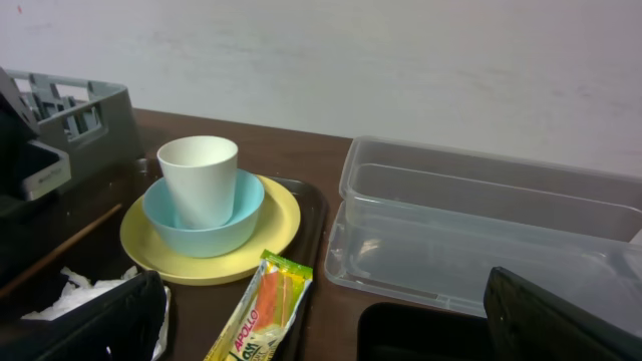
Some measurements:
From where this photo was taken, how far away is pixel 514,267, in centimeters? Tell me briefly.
Seen from the camera, pixel 514,267 lies at a depth of 26.9 centimeters.
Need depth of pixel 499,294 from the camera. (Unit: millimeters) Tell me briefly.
In this image, the depth of pixel 499,294 is roughly 84 millimeters.
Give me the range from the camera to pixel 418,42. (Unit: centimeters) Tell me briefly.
The distance from the camera to pixel 418,42 is 51.3 centimeters.
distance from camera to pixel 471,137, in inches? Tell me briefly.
Measured from the camera, pixel 471,137 is 22.3 inches away.
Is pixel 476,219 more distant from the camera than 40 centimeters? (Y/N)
N
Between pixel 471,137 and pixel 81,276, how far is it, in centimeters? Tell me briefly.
Straight-line distance, pixel 81,276 to pixel 471,137: 57.4 centimeters.
